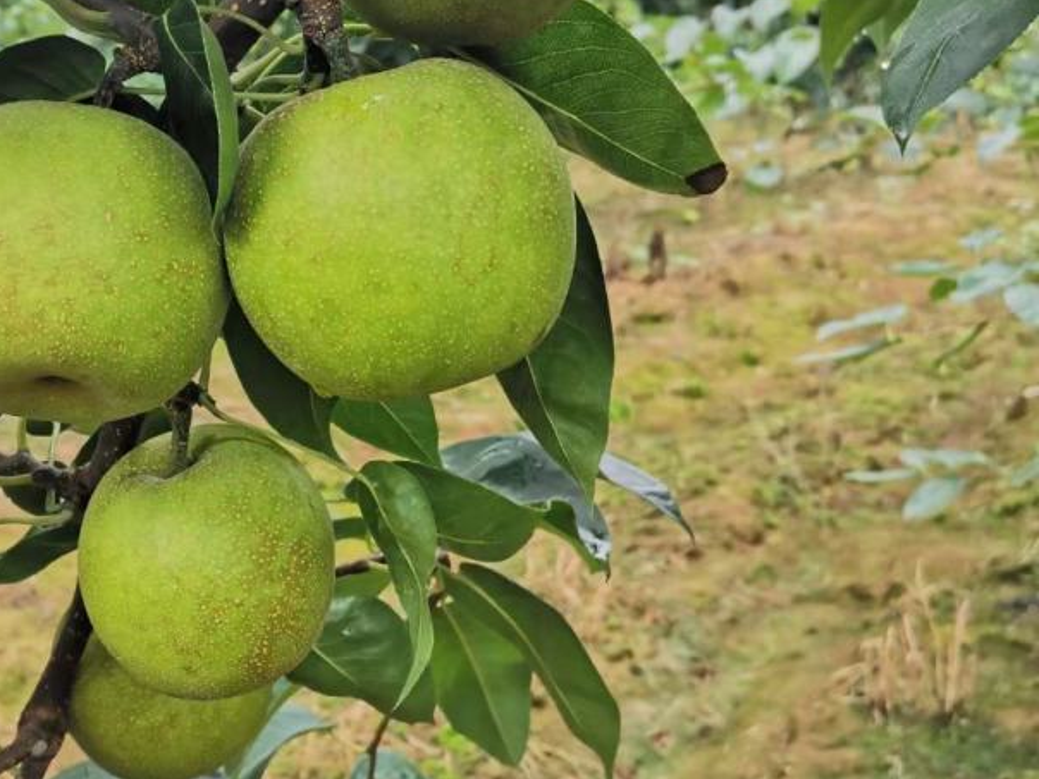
**Question:** open gripper how much for the green pear at pixel <403, 231>? Roughly is fine.
**Answer:** roughly 8 cm

